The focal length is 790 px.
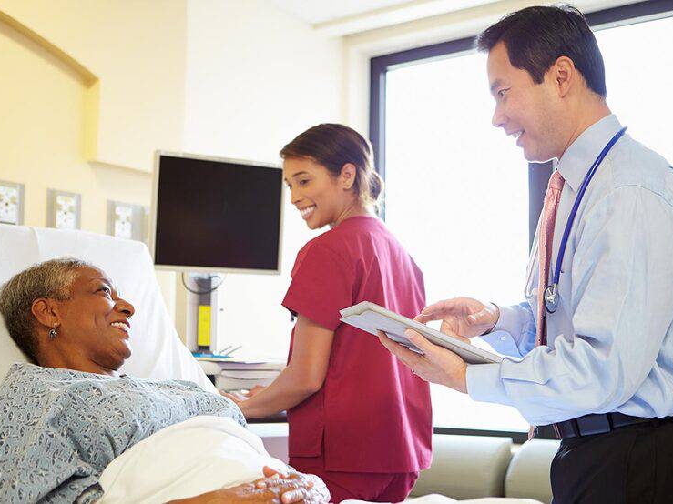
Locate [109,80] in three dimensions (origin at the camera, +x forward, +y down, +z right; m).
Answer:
(3.06, -0.66, -0.87)

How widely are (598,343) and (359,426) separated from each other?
2.69 feet

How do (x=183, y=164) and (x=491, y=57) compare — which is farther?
(x=183, y=164)

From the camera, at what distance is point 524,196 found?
401 cm

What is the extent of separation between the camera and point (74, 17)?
292 cm

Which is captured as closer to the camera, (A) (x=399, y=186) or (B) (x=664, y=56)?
(B) (x=664, y=56)

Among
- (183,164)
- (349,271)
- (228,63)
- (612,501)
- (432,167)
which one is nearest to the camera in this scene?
(612,501)

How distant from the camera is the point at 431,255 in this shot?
4.32 meters

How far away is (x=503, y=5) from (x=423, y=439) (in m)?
2.63

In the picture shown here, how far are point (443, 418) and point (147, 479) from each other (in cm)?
294

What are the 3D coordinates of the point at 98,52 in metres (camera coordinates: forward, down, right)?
(3.01, -0.76, -0.90)

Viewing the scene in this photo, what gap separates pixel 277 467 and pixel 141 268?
92 centimetres

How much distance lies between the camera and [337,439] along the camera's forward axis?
1.90m

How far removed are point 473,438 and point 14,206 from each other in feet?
6.93

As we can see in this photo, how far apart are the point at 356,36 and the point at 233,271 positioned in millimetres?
1986

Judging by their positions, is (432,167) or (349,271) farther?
(432,167)

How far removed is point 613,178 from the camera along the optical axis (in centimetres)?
127

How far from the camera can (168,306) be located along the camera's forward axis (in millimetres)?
3308

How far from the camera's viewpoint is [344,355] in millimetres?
1944

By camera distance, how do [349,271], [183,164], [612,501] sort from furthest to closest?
[183,164], [349,271], [612,501]

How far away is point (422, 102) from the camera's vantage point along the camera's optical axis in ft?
14.7

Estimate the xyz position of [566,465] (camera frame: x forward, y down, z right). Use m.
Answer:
(1.33, 0.36, 0.39)

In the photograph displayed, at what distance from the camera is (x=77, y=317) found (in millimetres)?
1778
